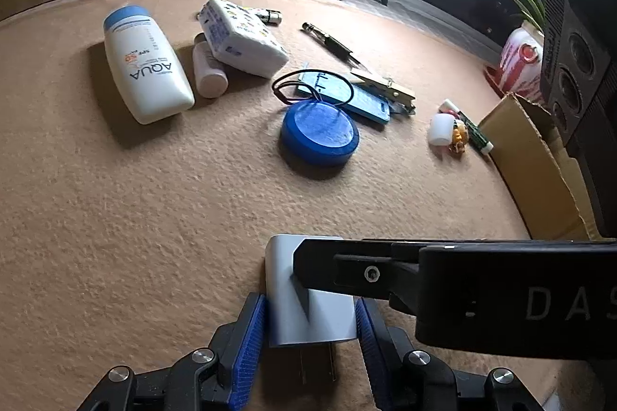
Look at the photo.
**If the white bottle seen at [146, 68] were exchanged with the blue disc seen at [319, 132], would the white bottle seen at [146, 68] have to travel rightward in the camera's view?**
yes

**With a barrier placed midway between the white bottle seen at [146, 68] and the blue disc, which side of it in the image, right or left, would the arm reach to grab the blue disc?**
right

